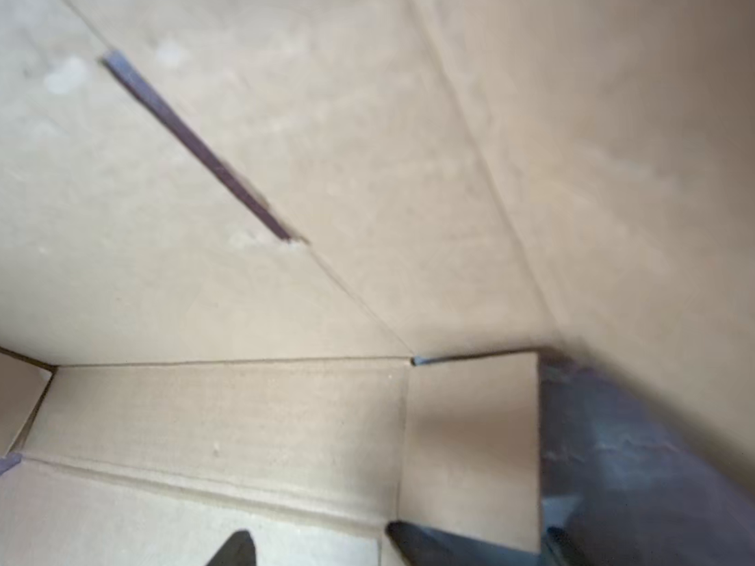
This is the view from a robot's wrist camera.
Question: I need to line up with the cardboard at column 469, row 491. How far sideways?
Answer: right by 0.7 in

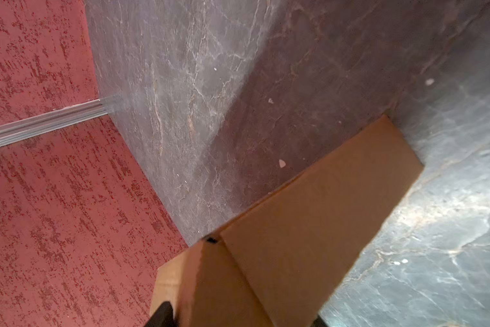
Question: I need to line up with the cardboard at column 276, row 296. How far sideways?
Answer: right by 0.6 in

